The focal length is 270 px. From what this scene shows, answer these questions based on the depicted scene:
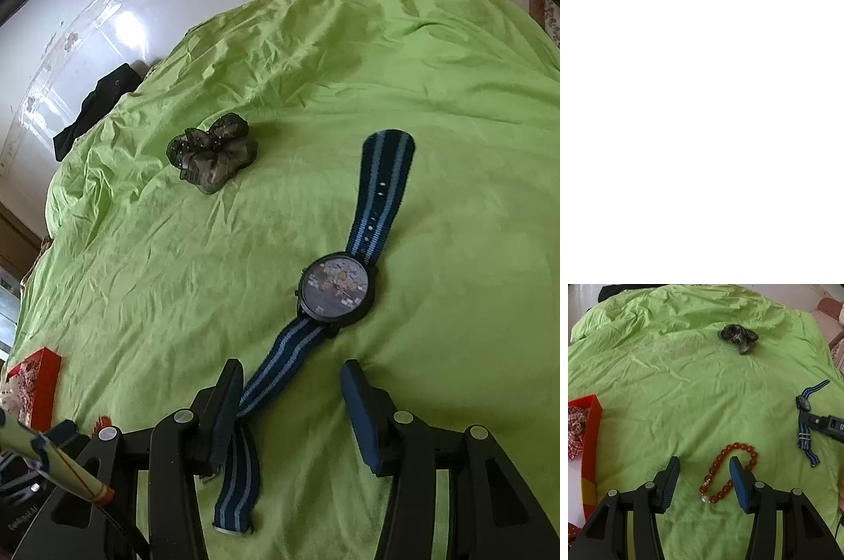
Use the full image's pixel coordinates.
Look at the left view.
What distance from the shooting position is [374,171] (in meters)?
0.091

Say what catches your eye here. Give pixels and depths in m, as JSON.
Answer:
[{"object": "watch", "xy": [336, 289], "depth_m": 0.131}]

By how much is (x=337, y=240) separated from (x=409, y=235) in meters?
0.042

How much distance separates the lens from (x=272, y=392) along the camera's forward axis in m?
0.117

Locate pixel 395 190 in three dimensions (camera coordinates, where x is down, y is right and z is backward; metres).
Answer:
(-0.038, 0.048, -0.099)

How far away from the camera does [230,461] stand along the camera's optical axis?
0.103m

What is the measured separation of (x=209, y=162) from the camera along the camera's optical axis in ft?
0.773

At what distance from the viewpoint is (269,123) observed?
0.868 ft

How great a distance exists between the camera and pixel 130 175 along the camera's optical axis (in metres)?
0.372

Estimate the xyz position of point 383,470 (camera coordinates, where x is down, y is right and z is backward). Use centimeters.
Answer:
(5.5, 3.0, -5.8)

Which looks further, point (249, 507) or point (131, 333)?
point (131, 333)

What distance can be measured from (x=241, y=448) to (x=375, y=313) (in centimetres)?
9.0

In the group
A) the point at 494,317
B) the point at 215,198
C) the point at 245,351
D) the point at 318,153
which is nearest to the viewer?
the point at 494,317

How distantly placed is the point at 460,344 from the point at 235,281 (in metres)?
0.133

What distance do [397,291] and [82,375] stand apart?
284mm

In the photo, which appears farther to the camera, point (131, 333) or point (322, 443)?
point (131, 333)

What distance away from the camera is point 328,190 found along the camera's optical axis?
0.179 m

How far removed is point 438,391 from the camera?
8.4cm
